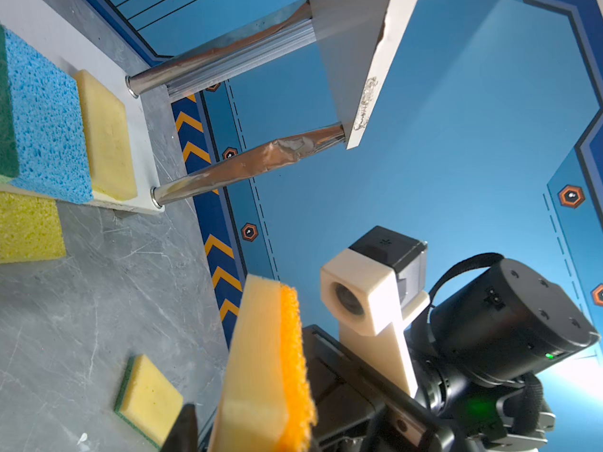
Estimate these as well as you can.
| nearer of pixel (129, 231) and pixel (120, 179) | pixel (120, 179) |
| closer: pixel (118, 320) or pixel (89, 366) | pixel (89, 366) |
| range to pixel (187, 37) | 0.716 meters |
